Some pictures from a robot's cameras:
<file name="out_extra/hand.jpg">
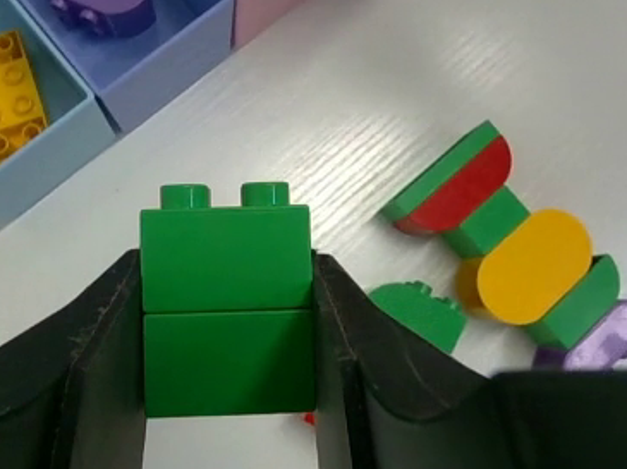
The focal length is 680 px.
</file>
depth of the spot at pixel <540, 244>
32.9 centimeters
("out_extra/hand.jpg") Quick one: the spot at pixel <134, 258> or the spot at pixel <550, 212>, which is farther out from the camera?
the spot at pixel <550, 212>
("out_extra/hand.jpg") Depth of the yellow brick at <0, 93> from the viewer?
30.9 centimeters
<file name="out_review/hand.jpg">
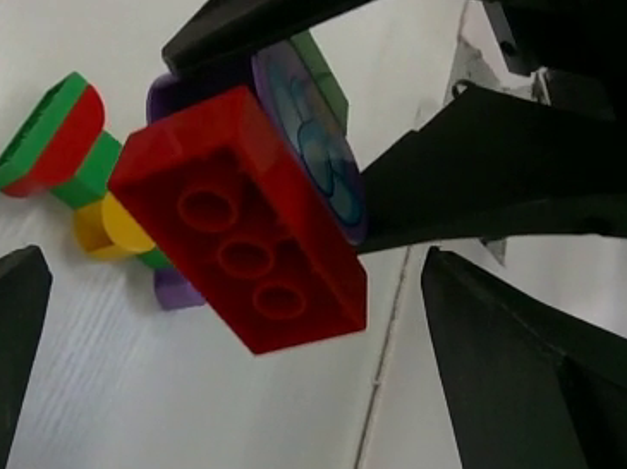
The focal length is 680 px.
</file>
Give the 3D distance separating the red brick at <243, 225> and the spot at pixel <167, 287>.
23.3 centimeters
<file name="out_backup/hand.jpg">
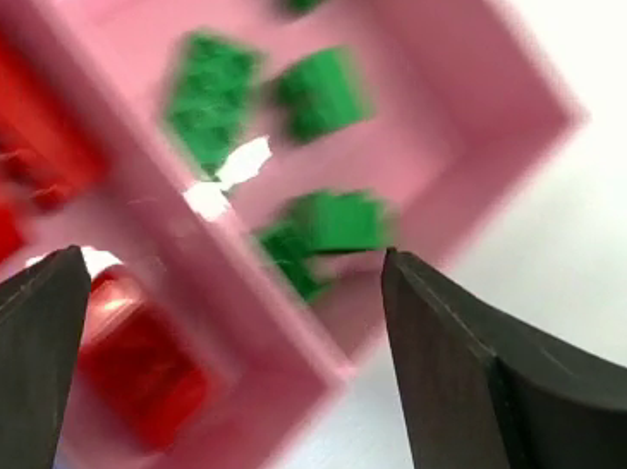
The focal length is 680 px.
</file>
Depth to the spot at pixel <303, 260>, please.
25.9 centimeters
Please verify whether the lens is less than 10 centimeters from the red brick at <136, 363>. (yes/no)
no
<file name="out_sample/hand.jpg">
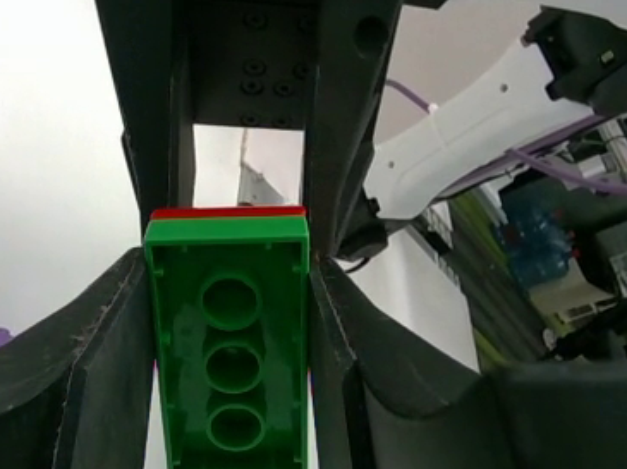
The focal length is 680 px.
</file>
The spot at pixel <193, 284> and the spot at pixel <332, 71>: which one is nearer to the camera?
the spot at pixel <193, 284>
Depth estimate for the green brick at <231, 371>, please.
14.3 centimeters
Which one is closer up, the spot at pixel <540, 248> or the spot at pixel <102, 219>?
the spot at pixel <102, 219>
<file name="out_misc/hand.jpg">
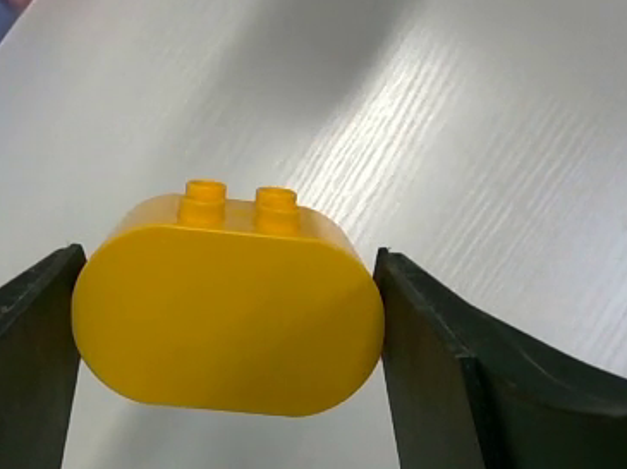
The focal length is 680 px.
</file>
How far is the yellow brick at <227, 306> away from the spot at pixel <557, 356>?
6.5 centimeters
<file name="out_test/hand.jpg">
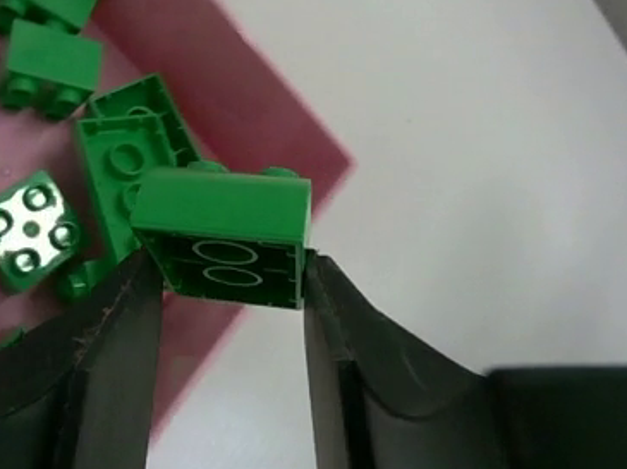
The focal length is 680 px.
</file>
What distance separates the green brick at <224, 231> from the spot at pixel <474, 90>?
32.7 centimeters
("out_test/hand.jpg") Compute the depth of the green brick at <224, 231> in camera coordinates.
11.8 centimeters
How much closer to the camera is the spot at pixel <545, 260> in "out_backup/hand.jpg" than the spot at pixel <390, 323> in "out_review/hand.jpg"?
17.4 centimeters
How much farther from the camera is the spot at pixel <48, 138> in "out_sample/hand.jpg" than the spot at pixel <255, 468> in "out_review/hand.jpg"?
10.4 centimeters
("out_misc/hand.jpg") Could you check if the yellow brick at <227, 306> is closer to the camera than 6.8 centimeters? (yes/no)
no
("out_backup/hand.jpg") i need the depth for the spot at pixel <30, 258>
23.2 centimeters
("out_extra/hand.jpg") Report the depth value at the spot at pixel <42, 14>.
33.2 centimeters
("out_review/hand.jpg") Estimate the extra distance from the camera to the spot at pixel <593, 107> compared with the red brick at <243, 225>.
5.0 centimeters
